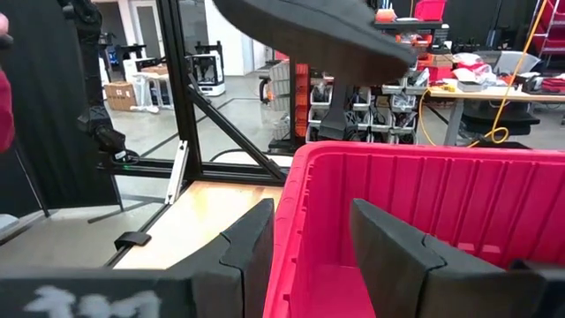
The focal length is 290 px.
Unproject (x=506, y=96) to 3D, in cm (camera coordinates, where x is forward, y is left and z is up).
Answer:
(184.4, -144.4, 41.5)

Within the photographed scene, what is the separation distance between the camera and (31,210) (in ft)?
6.232

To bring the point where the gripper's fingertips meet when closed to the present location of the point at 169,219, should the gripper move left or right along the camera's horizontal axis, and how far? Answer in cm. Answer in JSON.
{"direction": "left", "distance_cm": 24.1}

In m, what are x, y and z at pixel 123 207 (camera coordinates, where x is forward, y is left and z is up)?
(2.044, 1.152, -0.333)

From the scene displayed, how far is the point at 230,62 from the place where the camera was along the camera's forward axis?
5.658m

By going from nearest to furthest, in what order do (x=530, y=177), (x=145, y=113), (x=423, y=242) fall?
1. (x=423, y=242)
2. (x=530, y=177)
3. (x=145, y=113)

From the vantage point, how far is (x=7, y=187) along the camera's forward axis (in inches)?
71.34

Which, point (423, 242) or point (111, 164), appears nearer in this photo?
point (423, 242)

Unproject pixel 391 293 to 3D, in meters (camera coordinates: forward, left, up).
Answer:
(0.073, -0.028, -0.034)

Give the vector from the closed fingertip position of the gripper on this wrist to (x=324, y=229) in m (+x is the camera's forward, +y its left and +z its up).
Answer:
(0.295, -0.047, -0.078)

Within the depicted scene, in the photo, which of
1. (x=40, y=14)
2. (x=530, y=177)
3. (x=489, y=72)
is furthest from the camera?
(x=489, y=72)

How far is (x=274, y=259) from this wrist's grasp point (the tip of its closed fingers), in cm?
10.2

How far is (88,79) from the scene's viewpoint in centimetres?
65.8

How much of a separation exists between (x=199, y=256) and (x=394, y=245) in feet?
0.152

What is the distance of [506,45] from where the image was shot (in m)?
3.687

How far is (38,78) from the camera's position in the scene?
5.365 ft

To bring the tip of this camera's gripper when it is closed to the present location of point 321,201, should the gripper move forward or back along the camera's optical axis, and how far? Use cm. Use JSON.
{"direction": "forward", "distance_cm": 27.5}

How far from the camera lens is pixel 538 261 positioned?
0.376m

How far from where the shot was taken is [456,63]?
2332 mm

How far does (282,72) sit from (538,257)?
2444 mm

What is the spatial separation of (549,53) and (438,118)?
1581 millimetres

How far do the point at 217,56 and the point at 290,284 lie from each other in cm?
535.2

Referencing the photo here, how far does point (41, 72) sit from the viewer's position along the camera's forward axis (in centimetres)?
162.6

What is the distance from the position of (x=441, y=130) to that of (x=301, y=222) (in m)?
3.380

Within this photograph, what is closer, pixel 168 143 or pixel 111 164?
pixel 111 164

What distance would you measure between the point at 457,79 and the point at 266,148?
1.776m
